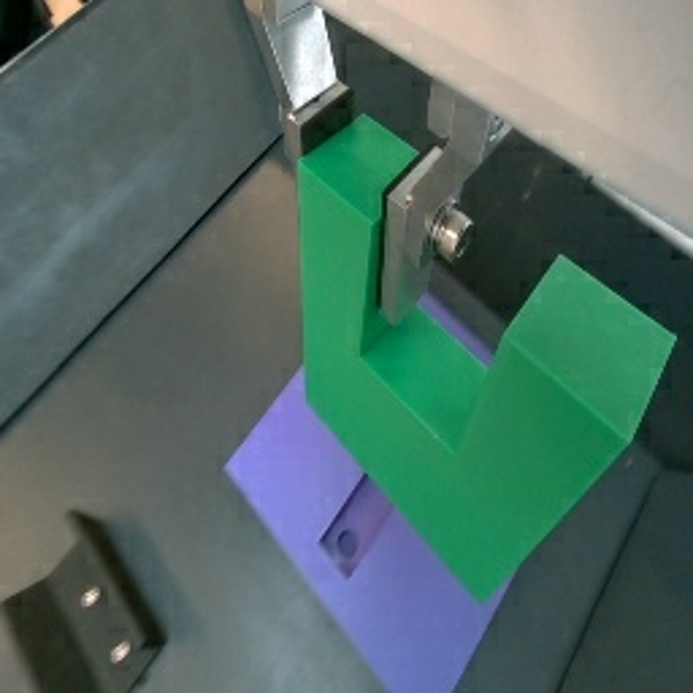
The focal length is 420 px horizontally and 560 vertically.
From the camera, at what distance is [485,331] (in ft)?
1.549

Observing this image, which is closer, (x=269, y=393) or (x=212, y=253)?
(x=269, y=393)

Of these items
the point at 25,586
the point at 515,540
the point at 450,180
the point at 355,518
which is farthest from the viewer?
the point at 25,586

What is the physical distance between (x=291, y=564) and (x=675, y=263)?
1.233 feet

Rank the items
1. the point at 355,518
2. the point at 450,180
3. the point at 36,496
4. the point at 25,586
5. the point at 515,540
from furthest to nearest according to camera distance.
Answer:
1. the point at 36,496
2. the point at 25,586
3. the point at 355,518
4. the point at 515,540
5. the point at 450,180

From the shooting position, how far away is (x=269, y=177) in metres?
0.567

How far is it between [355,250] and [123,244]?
46.6 centimetres

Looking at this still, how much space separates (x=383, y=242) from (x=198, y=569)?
36.7cm

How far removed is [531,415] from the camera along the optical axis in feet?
0.347

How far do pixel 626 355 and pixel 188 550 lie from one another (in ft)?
1.342

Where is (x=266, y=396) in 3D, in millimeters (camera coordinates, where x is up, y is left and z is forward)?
(-41, 79, 462)

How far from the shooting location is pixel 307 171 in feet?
0.421

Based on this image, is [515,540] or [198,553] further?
[198,553]

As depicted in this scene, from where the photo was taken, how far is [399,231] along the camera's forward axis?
0.116 meters

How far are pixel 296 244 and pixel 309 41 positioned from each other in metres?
0.407

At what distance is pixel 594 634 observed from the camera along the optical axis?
35.8 centimetres

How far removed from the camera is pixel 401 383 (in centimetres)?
14.9

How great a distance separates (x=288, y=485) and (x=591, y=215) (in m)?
0.314

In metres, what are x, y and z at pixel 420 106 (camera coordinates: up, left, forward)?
(0.183, -0.084, 0.430)

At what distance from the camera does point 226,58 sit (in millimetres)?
545

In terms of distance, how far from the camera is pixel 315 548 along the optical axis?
1.165ft

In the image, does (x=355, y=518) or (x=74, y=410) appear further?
(x=74, y=410)

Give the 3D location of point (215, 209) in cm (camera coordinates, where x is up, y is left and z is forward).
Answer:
(13.4, 16.2, 55.4)
